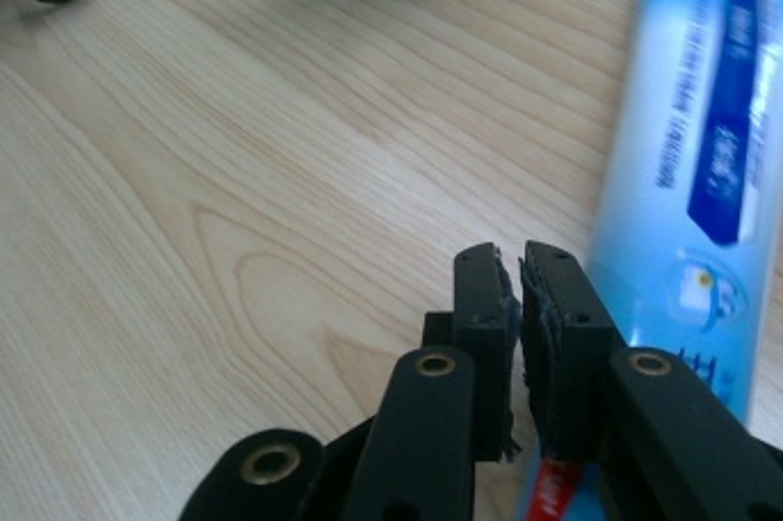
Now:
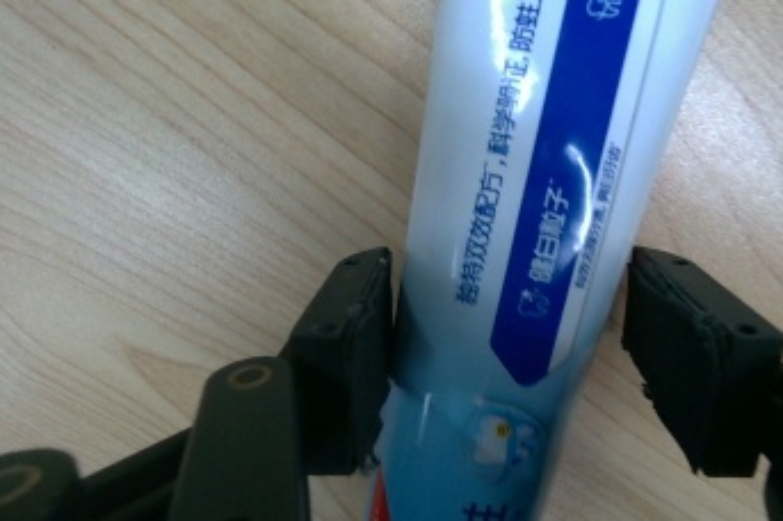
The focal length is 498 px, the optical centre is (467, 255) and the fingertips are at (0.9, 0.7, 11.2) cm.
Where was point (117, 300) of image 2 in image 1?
[337, 292]
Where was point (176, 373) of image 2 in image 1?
[365, 360]
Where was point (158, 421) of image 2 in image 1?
[332, 410]
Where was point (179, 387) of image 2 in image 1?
[363, 374]
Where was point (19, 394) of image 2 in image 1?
[216, 380]
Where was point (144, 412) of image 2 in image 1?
[320, 403]
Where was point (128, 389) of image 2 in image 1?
[314, 377]
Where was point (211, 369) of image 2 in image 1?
[397, 356]
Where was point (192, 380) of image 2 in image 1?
[378, 367]
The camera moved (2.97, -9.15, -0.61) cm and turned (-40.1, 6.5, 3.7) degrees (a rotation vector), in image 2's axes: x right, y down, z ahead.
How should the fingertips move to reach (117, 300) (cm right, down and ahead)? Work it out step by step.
In image 1: (337, 292)
Lens distortion: small
With the camera's turn undone = (337, 292) rotated by (40.1, -6.5, -3.7) degrees = (224, -98)
Parallax in y = -98 - 300 = -398 px
Pixels from centre = -98 - 255 = -353 px
Depth = (focal length * move down - pixels from centre * move ahead) / parallax = (498 * (-9.15) - (-353) * (-0.61)) / (-398) = (-4556.7 - 215.33) / (-398) = -4772.03 / (-398) = 12.0 cm
Right of the camera = (x - centre x) * depth / focal length = (117 - 467) * 12.0 / 498 = -8.4 cm
Down from the camera = (y - centre y) * depth / focal length = (300 - 255) * 12.0 / 498 = 1.1 cm
Offset = (right, down, depth) - fingertips = (-8.4, 1.1, 12.0) - (0.9, 0.7, 11.2) = (-9.3, 0.4, 0.8) cm
If I closed now, would that point be between the fingertips? no
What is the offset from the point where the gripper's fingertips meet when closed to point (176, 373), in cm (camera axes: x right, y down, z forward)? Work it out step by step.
In image 1: (365, 360)
Lens distortion: small
With the camera's turn undone = (365, 360) rotated by (40.1, -6.5, -3.7) degrees = (283, -5)
Parallax in y = -5 - 373 = -378 px
Pixels from centre = -5 - 255 = -260 px
Depth = (focal length * move down - pixels from centre * move ahead) / parallax = (498 * (-9.15) - (-260) * (-0.61)) / (-378) = (-4556.7 - 158.6) / (-378) = -4715.3 / (-378) = 12.5 cm
Right of the camera = (x - centre x) * depth / focal length = (176 - 467) * 12.5 / 498 = -7.3 cm
Down from the camera = (y - centre y) * depth / focal length = (373 - 255) * 12.5 / 498 = 3.0 cm
Offset = (right, down, depth) - fingertips = (-7.3, 3.0, 12.5) - (0.9, 0.7, 11.2) = (-8.2, 2.3, 1.3) cm
If I closed now, would that point be between the fingertips? no
